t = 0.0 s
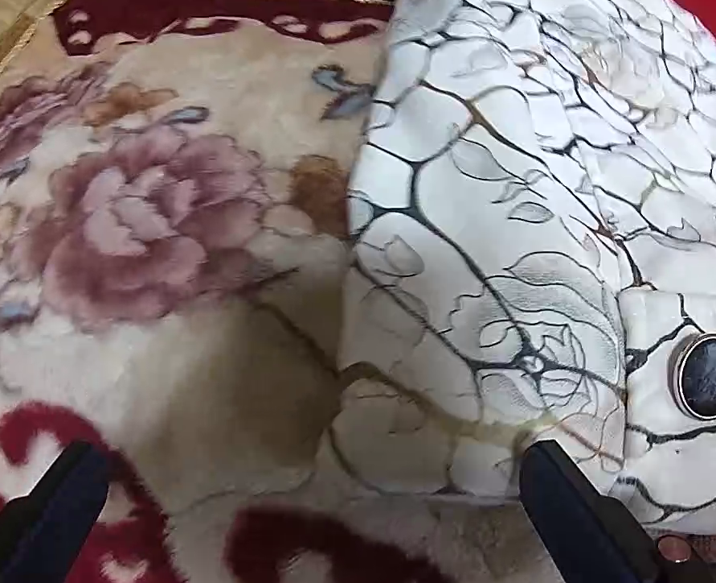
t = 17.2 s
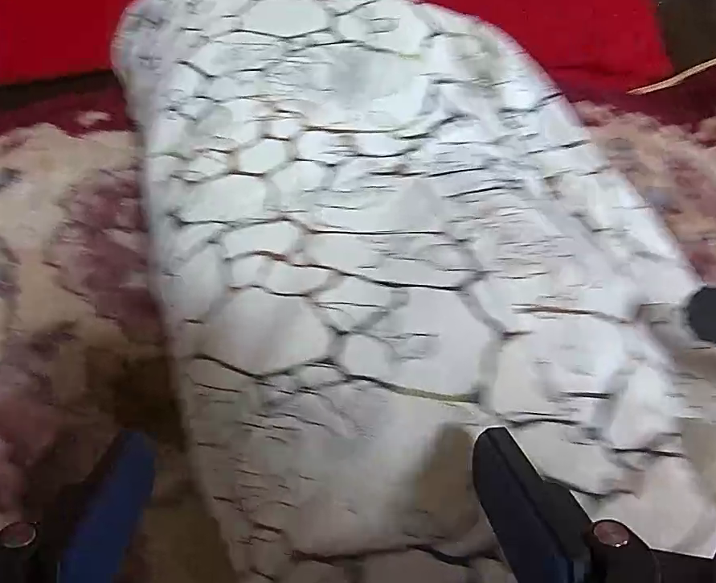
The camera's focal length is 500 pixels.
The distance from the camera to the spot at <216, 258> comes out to 174 mm.
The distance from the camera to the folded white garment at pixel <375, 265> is 172 mm.
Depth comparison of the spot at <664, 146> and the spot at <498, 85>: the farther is the spot at <664, 146>.
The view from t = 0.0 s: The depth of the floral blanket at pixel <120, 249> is 203 mm.
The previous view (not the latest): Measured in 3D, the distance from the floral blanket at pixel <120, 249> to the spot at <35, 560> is 165 mm.
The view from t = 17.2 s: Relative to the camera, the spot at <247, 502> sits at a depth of 138 mm.
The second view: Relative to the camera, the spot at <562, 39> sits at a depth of 500 mm.
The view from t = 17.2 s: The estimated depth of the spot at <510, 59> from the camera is 240 mm.
